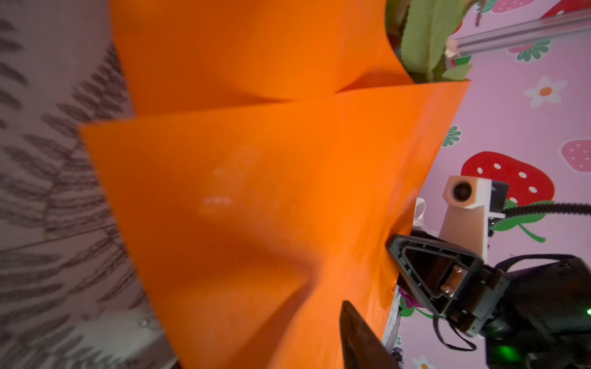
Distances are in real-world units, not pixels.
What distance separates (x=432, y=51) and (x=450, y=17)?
0.016 metres

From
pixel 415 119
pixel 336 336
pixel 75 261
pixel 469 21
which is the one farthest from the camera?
pixel 469 21

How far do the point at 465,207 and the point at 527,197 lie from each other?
467 millimetres

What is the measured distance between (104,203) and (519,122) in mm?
771

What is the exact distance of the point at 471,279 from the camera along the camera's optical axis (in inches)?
7.75

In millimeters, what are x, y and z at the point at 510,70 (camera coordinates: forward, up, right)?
(506, 283, 549)

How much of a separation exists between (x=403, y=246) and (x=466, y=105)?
58.7cm

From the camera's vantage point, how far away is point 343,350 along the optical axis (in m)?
0.084

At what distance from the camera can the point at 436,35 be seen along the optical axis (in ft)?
0.365

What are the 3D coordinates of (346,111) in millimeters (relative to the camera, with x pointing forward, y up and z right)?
(83, 31, 24)

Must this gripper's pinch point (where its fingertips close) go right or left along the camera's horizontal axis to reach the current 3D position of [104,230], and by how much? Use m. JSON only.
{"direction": "left", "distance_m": 0.054}

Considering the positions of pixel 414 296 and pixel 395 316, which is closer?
pixel 414 296

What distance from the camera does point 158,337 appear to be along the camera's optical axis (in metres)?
0.080

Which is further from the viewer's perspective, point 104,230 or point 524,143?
point 524,143

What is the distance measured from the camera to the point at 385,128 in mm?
111

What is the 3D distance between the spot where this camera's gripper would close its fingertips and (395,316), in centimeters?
64.5

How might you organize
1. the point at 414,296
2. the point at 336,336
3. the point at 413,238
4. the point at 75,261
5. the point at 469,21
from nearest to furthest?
the point at 75,261, the point at 336,336, the point at 413,238, the point at 414,296, the point at 469,21

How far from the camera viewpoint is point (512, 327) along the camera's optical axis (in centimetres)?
22.1

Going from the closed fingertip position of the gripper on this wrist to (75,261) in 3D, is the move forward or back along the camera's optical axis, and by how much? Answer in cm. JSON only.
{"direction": "back", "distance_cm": 3.6}

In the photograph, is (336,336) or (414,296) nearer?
(336,336)

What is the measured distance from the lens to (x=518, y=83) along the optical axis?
0.498m

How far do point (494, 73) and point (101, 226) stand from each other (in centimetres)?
80.1

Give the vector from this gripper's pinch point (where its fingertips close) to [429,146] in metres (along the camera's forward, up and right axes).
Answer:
(0.085, 0.089, 0.125)

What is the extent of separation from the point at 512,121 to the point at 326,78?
702mm

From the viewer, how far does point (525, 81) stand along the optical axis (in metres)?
0.490

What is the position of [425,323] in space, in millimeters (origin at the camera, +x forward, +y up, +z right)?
(624, -368, 424)

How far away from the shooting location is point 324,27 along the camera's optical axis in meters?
0.064
